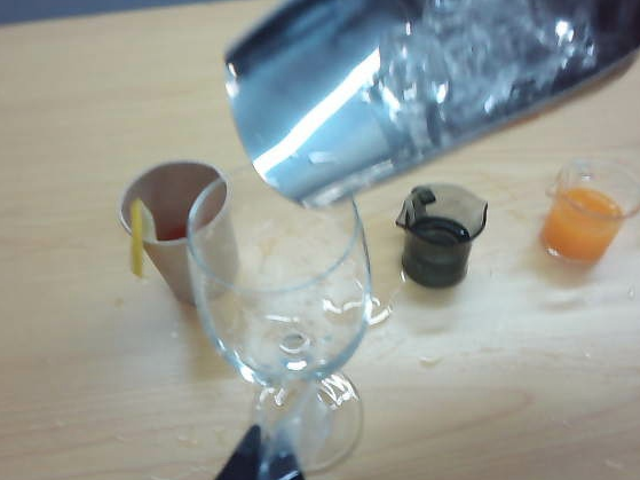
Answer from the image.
Query: Report the depth value at the spot at pixel <632, 479>. Answer in cm. Round it. Tell me briefly.
Result: I'd say 32 centimetres.
Query: What's the depth of the spot at pixel <613, 278> in this frame in cm? Round it. Tell me briefly.
Result: The camera is 40 centimetres from the spot at pixel <613, 278>.
Query: 17 centimetres — is the spot at pixel <559, 361> closer than that to the camera? Write 1 for yes and 0 for no.
Result: 0
Query: Is the spot at pixel <309, 96> more remote from the camera than the spot at pixel <42, 435>? Write 1 for yes and 0 for no.
Result: 0
Query: What is the depth value of the spot at pixel <112, 26> in cm? Round it. Tell me briefly.
Result: Approximately 67 centimetres.
Query: Give me the depth of the spot at pixel <157, 466>. Answer in cm. Round it. Tell me briefly.
Result: Its depth is about 33 centimetres.
Query: Please estimate how far the spot at pixel <309, 96> lies from the spot at pixel <613, 278>. Answer in cm. Round it. Tell me briefly.
Result: Looks like 33 centimetres.
